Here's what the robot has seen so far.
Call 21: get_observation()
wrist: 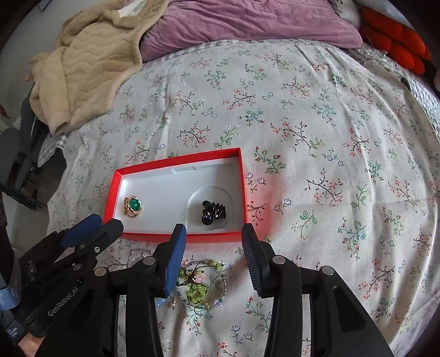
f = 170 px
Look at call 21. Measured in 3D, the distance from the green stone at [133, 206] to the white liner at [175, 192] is 5.9 centimeters.
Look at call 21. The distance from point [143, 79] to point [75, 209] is 38.2 centimeters.
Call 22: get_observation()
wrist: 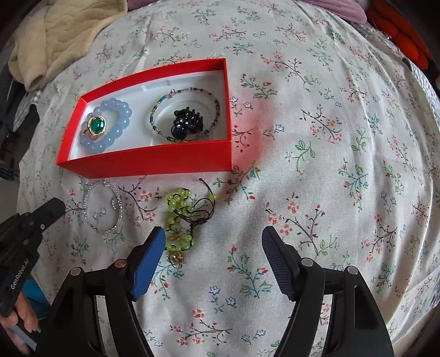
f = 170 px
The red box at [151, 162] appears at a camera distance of 13.1 centimeters.
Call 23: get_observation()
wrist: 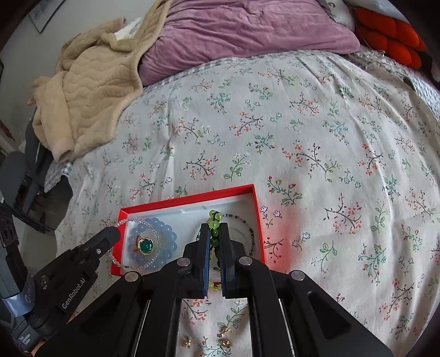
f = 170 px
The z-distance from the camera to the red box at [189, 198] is 18.8 centimeters.
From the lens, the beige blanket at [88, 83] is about 48.2 centimeters away.
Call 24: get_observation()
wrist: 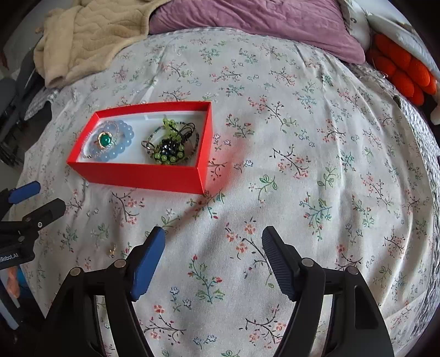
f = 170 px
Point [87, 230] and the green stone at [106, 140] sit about 12.5 centimeters from each other.
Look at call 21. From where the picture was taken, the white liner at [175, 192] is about 20.4 centimeters away.
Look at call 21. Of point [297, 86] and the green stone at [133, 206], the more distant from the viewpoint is point [297, 86].
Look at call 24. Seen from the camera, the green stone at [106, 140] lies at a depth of 17.8 centimeters.
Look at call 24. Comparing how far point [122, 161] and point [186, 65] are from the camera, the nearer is point [122, 161].
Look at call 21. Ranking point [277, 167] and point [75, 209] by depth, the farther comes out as point [75, 209].
